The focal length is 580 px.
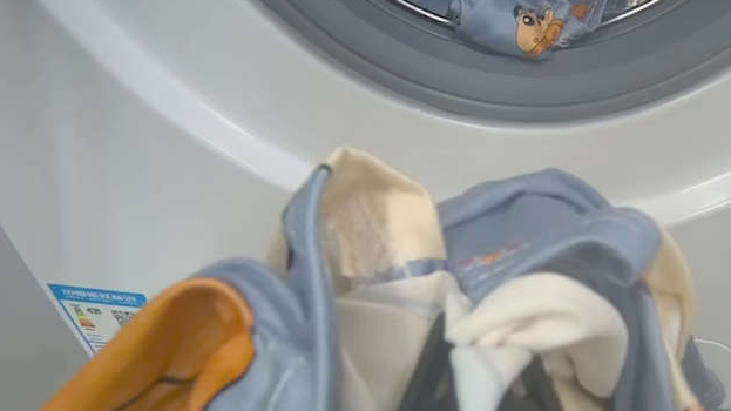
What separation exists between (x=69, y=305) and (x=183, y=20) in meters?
0.239

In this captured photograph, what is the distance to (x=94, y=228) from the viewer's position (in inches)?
15.22

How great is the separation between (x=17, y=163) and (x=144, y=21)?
0.117m

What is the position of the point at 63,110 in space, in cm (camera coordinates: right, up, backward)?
(-14.9, 4.8, -33.0)

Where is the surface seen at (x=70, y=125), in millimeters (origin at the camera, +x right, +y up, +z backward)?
(-148, 41, -334)

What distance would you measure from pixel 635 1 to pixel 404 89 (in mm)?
157

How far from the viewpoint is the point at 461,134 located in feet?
1.065

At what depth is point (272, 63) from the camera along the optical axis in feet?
1.031

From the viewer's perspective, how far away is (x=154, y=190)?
360mm

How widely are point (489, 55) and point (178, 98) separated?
164 millimetres

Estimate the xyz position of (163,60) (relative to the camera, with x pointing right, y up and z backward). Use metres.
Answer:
(-0.098, 0.072, -0.317)

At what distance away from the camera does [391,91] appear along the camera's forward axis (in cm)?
31.4

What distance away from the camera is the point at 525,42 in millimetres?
318

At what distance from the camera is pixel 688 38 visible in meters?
0.263

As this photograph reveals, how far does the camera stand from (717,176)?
0.303 m

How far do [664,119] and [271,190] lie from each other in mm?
224

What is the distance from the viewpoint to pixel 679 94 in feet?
0.935
